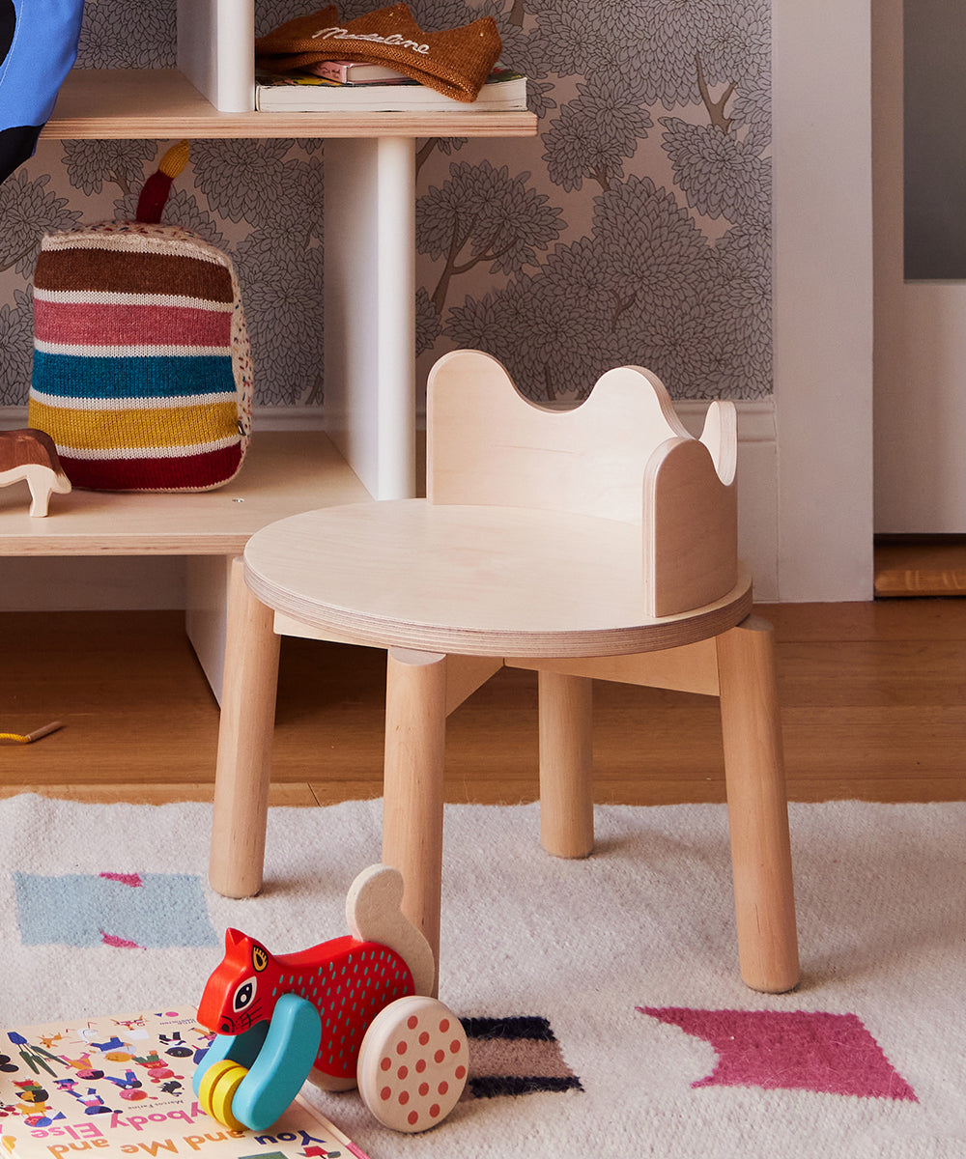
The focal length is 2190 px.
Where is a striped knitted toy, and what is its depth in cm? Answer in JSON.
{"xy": [139, 358], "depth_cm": 174.3}
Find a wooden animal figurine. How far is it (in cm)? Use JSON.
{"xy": [333, 1021], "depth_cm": 123.8}
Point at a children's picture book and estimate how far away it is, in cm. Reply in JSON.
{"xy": [381, 94], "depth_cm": 167.6}
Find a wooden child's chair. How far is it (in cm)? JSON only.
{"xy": [539, 601], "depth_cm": 128.8}
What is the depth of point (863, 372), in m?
2.149
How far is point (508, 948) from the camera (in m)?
1.430
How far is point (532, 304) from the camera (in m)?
2.149
